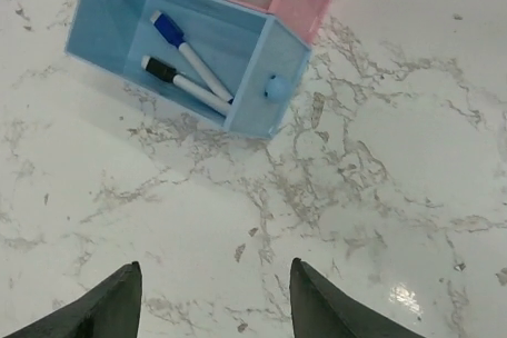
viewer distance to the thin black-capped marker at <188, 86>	356 mm.
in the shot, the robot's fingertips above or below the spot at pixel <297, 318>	Above.
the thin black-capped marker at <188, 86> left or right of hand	Left.
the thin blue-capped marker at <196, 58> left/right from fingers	16 mm to the left.
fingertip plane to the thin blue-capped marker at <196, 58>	247 mm.
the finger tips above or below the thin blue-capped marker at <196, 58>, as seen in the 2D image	Below.
